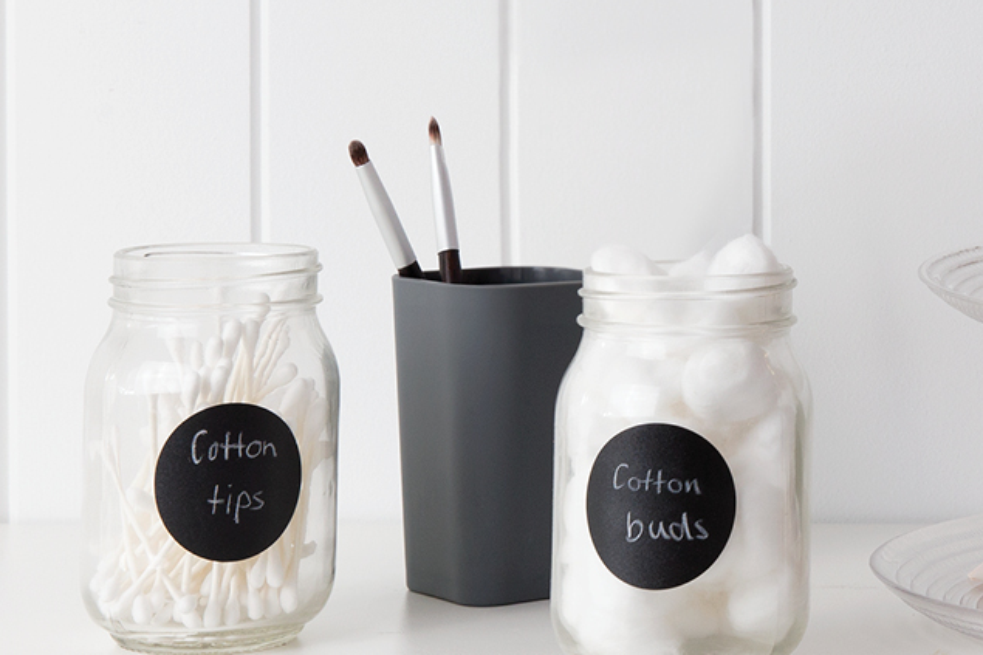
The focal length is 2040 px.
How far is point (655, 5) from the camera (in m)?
0.907
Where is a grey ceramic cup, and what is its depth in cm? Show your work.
Pixel: (482, 428)
Endpoints: (469, 604), (491, 267)
Span in the image = √((491 − 469)² + (604 − 267)²) = 338 px
Physical span ≈ 13.0 cm
Distance from the camera = focal length × physical span / span in the image = 2040 × 13.0 / 338 = 78.5 cm
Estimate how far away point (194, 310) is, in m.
0.757
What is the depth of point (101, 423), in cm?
75.2
